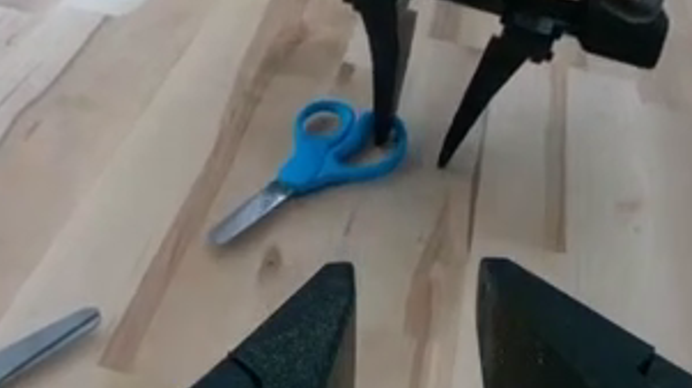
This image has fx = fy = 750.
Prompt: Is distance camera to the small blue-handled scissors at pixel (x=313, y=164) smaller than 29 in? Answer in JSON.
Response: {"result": true}

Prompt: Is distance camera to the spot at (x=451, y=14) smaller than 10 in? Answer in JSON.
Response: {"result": false}

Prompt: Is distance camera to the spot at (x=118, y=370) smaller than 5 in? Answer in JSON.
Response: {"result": false}

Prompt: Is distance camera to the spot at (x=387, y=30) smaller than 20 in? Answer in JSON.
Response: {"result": true}

